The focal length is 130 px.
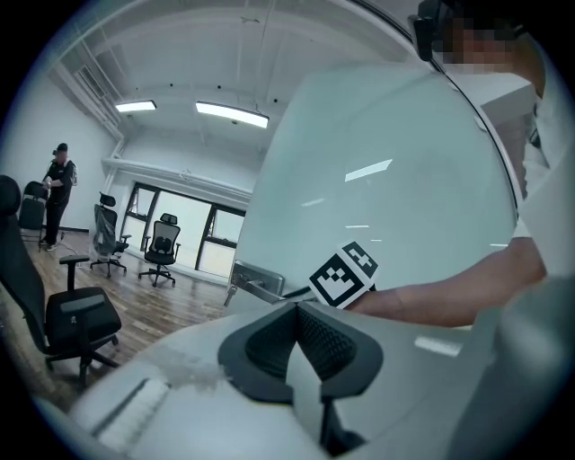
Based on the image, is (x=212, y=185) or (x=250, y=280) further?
(x=212, y=185)

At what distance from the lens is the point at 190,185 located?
101.69 inches

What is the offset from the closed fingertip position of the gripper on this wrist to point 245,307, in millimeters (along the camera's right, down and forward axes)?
(-134, 164, 236)

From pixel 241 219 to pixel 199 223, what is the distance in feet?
3.268

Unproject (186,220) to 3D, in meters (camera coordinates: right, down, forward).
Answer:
(-2.453, -0.264, 2.749)

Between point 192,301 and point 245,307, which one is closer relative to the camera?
point 245,307

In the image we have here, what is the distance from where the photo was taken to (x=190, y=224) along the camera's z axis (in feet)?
9.108

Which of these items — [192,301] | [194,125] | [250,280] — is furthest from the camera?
[194,125]

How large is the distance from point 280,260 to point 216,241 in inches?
121.04

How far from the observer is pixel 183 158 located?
2454mm

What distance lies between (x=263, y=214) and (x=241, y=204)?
9.138 ft

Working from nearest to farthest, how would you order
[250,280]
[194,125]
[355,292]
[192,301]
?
[355,292] → [250,280] → [192,301] → [194,125]

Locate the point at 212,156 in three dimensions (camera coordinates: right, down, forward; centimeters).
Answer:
(-179.7, -174.0, 265.5)

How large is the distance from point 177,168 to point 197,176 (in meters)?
0.924

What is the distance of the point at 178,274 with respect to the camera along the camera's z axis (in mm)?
2355

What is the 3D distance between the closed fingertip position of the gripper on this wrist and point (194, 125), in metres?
3.964

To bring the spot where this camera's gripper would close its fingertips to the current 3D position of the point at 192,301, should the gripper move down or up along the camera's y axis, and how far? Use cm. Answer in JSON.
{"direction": "down", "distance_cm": 98.5}

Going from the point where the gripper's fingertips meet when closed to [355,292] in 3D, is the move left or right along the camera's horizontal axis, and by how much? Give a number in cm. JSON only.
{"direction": "right", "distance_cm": 6.9}

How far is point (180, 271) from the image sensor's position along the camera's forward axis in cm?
246.1

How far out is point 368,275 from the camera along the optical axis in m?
0.141

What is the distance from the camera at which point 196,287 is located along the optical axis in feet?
6.876

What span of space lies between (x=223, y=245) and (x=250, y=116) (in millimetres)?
2632

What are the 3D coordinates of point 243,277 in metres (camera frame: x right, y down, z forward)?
(-0.126, 0.125, 0.349)

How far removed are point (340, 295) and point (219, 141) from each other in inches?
150.58

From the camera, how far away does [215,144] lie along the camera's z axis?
2665 mm

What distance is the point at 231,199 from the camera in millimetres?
2843

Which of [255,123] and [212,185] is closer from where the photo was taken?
[255,123]
